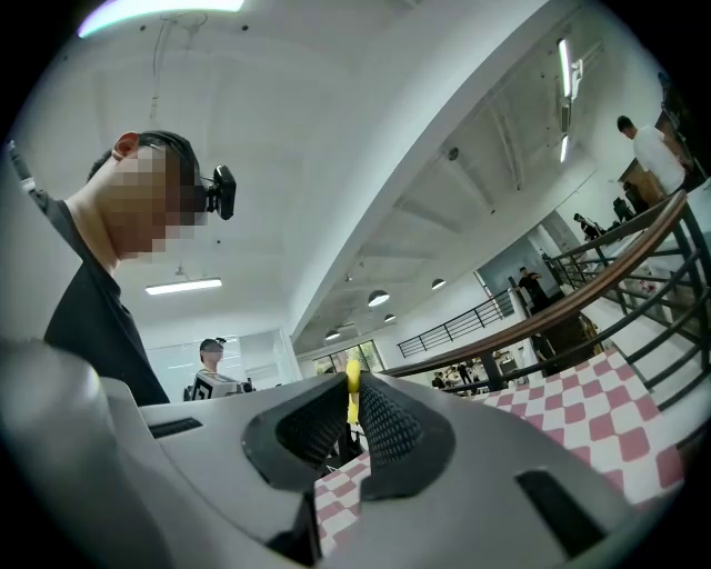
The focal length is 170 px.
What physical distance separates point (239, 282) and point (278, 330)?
1337 mm

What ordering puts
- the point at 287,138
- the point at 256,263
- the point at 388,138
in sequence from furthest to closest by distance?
the point at 256,263
the point at 287,138
the point at 388,138

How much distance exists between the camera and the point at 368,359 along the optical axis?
7196 millimetres

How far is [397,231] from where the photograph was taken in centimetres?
403.0

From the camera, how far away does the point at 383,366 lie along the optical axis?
7265mm

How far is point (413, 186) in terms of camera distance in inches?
117.75

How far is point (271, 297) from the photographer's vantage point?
359.1cm

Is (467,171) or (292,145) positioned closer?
(292,145)

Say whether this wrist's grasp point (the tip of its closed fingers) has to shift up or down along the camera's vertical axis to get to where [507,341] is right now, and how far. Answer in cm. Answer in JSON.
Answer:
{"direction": "down", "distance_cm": 19.6}

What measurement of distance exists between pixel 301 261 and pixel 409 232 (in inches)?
118.97

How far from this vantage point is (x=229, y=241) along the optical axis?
250.2 cm

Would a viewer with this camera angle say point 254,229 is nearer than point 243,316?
Yes

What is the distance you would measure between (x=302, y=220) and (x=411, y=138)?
1.922 meters

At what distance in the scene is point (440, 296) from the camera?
251.84 inches

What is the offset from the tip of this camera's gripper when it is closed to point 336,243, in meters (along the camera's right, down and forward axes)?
(-0.191, -0.506, 1.545)

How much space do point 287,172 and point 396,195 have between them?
1.802 m

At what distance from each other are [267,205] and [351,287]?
11.375ft

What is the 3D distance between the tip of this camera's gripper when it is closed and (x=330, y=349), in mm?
7060

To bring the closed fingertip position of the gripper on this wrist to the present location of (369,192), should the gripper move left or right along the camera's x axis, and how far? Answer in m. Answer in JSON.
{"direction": "right", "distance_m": 0.114}

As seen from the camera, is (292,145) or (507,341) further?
(292,145)

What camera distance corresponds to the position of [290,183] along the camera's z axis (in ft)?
7.161

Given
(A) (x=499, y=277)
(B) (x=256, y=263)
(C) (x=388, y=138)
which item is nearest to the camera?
(C) (x=388, y=138)

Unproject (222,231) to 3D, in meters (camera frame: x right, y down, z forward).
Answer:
(-2.216, -0.955, 2.289)

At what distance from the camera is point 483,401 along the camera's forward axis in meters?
0.558

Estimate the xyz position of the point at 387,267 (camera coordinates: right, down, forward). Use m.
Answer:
(0.990, -0.678, 5.184)

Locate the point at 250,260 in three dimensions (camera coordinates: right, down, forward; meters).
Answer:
(-2.067, -0.557, 2.962)

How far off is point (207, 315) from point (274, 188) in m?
2.776
